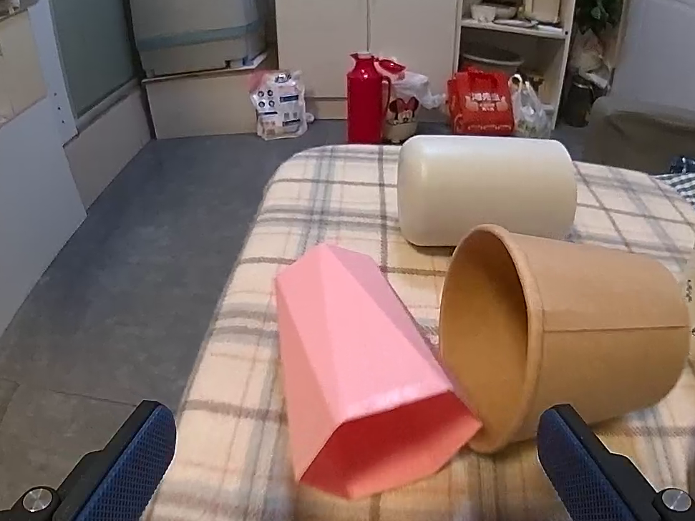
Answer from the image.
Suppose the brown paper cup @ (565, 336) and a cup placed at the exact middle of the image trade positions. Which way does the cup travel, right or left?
right

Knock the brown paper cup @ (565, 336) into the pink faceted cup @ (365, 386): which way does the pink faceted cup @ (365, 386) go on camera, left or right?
left

